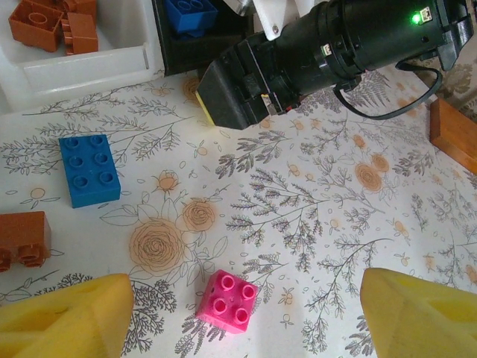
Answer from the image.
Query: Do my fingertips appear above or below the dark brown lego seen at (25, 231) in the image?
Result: below
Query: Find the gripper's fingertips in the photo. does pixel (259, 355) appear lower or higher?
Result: lower
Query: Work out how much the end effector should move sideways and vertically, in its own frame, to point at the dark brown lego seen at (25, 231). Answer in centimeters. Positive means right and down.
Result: (-12.0, 2.3)
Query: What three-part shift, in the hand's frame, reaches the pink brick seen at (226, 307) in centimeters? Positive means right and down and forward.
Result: (-1.2, 8.4, 6.2)
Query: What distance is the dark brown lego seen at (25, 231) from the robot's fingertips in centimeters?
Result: 13.6
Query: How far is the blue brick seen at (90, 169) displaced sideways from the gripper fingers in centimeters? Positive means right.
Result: -10.7
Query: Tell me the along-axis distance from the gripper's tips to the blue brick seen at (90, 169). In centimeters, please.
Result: 11.4
